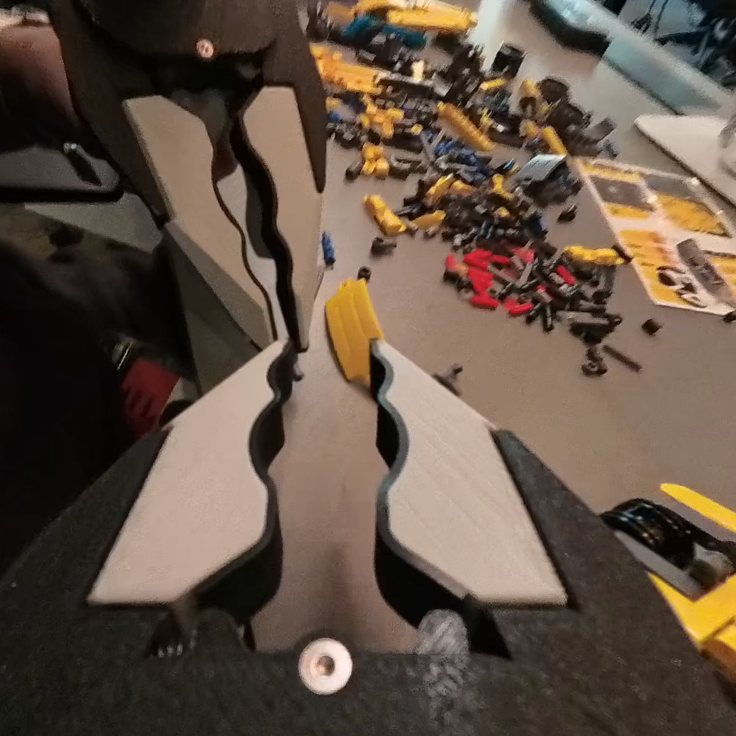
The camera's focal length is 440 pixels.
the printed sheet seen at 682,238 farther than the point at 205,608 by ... 31.7 cm.
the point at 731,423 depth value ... 26.0 cm.
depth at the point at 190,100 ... 17.6 cm.
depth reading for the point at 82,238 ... 98.1 cm.
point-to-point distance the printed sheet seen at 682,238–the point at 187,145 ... 38.3 cm.
